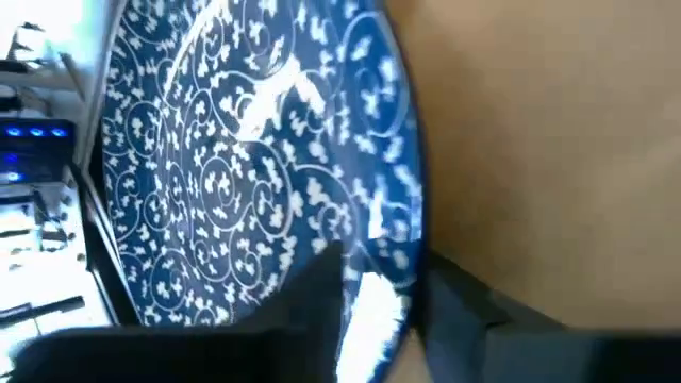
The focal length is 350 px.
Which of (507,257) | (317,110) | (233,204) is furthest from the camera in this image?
(233,204)

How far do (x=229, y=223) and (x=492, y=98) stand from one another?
13.0 cm

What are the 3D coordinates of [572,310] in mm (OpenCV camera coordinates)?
(60, 30, 90)

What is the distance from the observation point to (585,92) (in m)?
0.082

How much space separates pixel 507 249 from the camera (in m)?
0.098

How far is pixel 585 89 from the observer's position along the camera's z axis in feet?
0.270

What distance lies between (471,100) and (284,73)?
0.072 metres

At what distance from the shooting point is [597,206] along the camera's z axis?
0.275ft

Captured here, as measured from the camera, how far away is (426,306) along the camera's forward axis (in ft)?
0.276

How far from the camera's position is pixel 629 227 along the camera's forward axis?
0.081 metres

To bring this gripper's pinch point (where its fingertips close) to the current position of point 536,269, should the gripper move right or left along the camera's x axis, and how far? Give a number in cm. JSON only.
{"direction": "right", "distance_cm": 4.3}

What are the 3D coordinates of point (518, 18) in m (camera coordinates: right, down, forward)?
(0.046, -0.046, 0.089)

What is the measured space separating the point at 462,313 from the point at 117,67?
0.231m

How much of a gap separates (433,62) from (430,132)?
0.069 ft

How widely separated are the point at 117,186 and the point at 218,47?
0.134 metres

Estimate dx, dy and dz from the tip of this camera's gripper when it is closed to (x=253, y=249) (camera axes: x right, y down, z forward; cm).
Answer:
(-5.2, 0.6, 5.0)

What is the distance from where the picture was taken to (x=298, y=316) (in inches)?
2.40

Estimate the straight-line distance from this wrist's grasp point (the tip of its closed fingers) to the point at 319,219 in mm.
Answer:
31

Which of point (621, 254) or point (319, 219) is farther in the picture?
point (319, 219)

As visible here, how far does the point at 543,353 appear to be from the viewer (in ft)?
0.142

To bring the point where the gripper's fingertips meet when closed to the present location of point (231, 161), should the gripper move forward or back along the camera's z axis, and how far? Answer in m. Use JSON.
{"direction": "forward", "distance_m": 0.053}

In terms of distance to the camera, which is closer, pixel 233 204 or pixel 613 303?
pixel 613 303

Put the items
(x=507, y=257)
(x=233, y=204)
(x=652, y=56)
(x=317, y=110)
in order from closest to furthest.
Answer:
(x=652, y=56)
(x=507, y=257)
(x=317, y=110)
(x=233, y=204)

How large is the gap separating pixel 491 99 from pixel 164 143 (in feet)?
0.584

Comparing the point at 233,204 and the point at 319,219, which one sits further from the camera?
the point at 233,204

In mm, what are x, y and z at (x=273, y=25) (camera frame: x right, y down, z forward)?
(-27, -66, 133)

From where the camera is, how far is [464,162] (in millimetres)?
102
